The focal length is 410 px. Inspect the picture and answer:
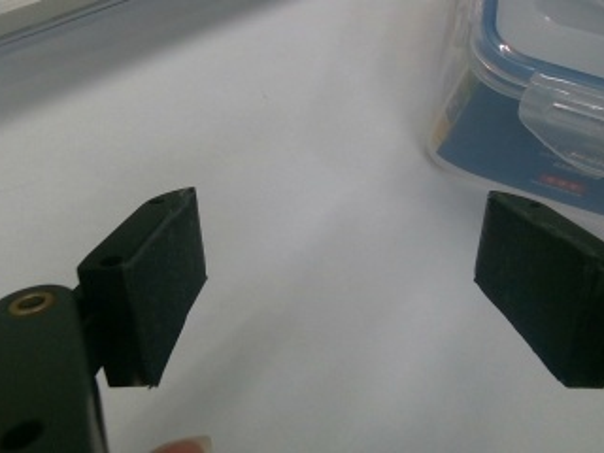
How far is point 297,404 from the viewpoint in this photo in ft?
0.452

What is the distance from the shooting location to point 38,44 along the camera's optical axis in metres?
0.202

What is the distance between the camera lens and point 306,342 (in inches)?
5.83

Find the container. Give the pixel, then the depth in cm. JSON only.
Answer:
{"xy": [572, 93], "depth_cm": 13.5}

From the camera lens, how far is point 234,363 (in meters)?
0.142

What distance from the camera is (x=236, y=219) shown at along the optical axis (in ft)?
0.553

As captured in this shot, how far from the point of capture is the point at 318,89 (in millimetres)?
210

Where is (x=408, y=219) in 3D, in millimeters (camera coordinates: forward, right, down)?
(178, 47, -3)

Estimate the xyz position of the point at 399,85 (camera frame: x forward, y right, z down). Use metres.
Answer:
(0.219, 0.052, -0.076)

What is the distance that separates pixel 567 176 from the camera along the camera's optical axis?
0.569ft

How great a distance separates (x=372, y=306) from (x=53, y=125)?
157 millimetres

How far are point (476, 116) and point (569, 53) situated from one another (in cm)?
3.6

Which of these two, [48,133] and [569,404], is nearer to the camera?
[569,404]

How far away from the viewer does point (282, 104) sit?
202mm

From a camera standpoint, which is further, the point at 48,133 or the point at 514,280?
the point at 48,133

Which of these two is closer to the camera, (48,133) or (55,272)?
(55,272)

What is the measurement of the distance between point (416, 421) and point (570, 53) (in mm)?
138

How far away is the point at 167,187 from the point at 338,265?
7.8cm
